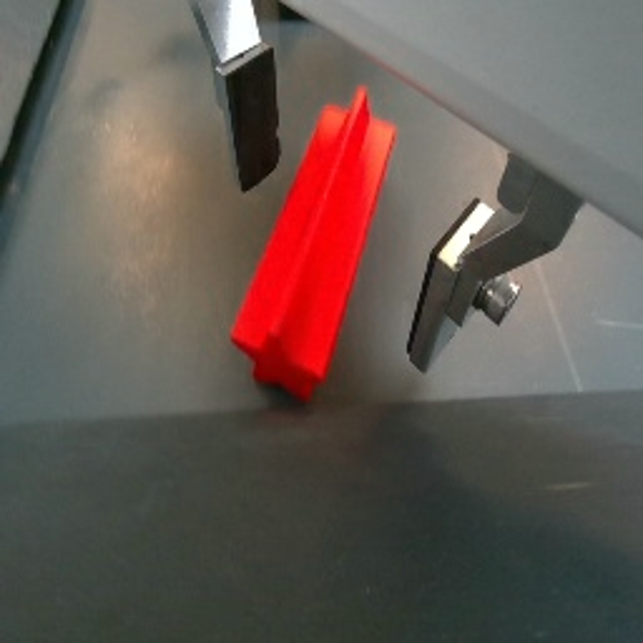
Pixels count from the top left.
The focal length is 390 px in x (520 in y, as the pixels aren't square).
Which one is more in the foreground, pixel x=395, y=357 or pixel x=26, y=604? Pixel x=26, y=604
Give an estimate of the distance between pixel x=26, y=604 and pixel x=395, y=357. Approximately 12.4 centimetres
which one is more distant pixel x=116, y=430 or pixel x=483, y=533 Pixel x=116, y=430
Pixel x=506, y=594 or pixel x=352, y=393: which one is farther away from the camera? Pixel x=352, y=393
is the camera less than 9 centimetres away from pixel x=380, y=383
Return a boolean. False
